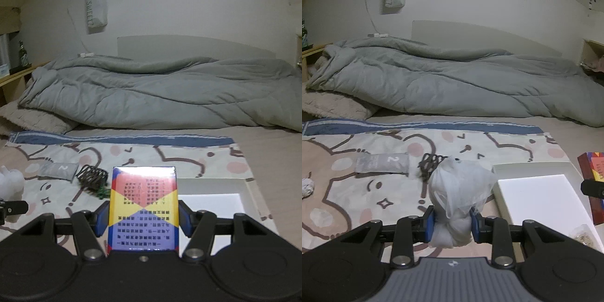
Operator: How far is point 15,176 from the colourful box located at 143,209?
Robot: 17.3 cm.
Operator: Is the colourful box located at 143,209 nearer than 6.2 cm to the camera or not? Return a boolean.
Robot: False
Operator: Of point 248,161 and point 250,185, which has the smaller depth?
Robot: Point 250,185.
